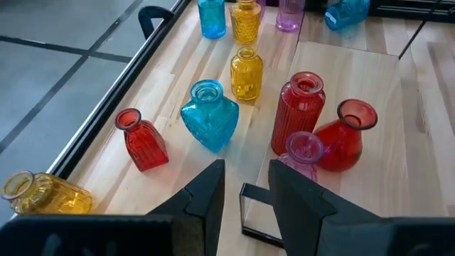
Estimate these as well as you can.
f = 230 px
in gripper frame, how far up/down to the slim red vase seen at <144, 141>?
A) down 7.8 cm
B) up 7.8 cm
A
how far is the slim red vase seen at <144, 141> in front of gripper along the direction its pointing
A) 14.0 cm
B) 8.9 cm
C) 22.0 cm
C
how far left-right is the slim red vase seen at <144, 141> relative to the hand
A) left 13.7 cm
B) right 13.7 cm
A
